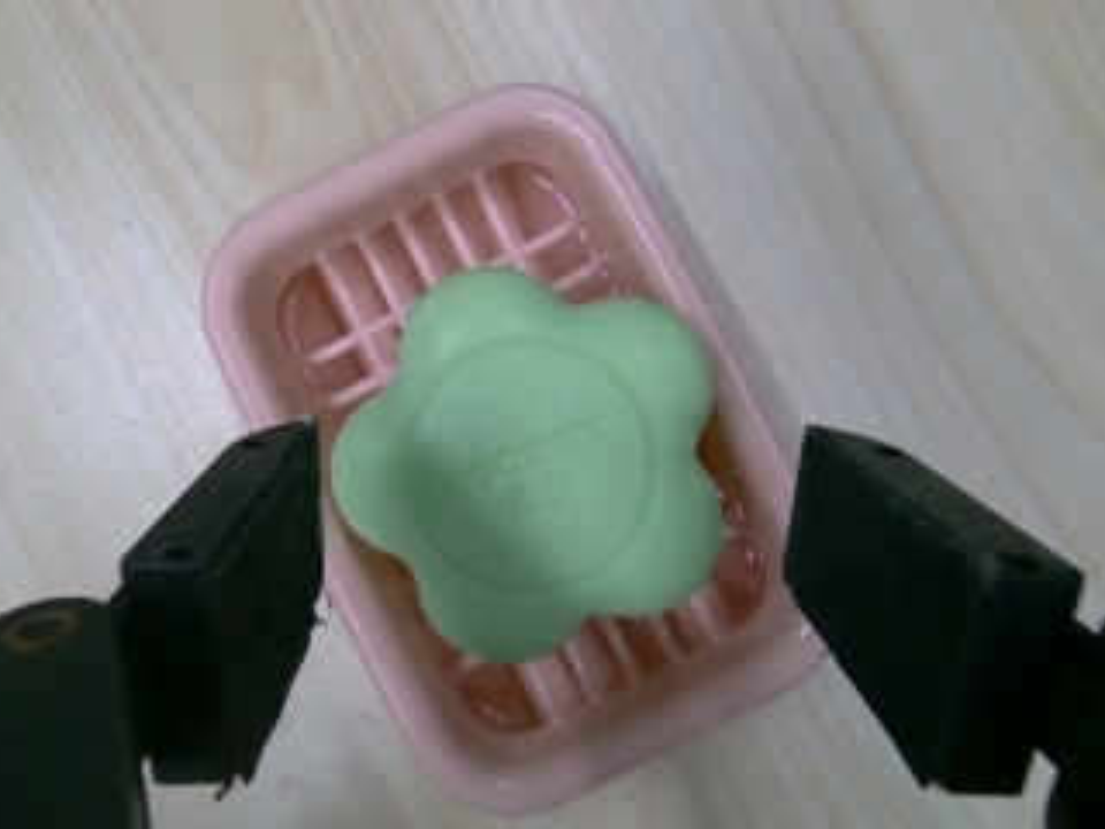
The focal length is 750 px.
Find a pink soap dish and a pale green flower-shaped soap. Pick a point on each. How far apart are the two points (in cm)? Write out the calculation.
Pink soap dish: pixel (505, 184), depth ≈ 14.7 cm
Pale green flower-shaped soap: pixel (523, 478), depth ≈ 11.4 cm
Difference in the image plane ≈ 5.5 cm
Depth difference = 14.7 − 11.4 = 3.3 cm
Total distance = √(difference in the image plane² + depth difference²) = √(5.5² + 3.3²) = 6.4 cm
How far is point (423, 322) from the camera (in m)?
0.119
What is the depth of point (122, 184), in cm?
17.4
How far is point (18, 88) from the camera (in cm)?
17.7
